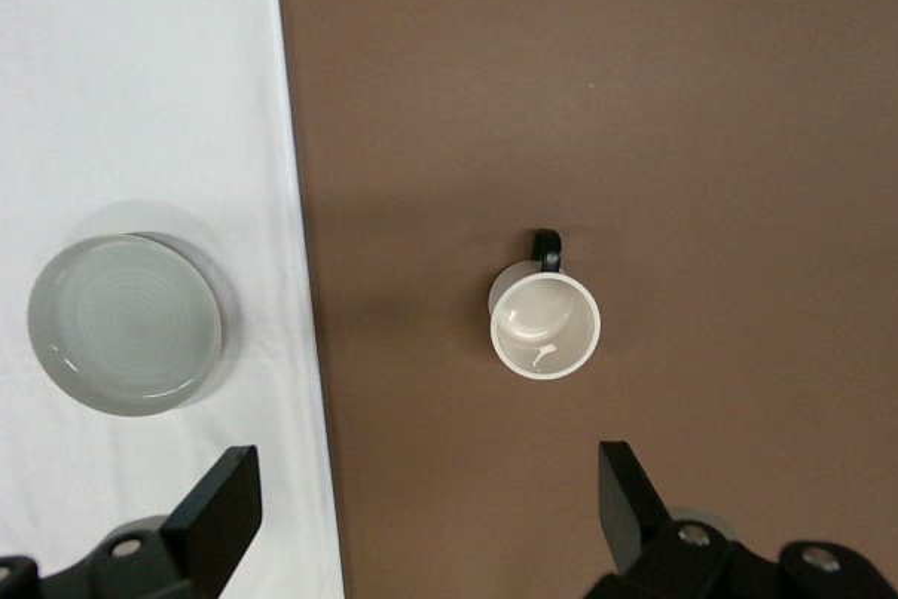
- hand lateral shift for the cup near (544, 315): Right: 0.092 meters
- approach-axis distance from the fingertips to the cup near (544, 315): 0.410 meters
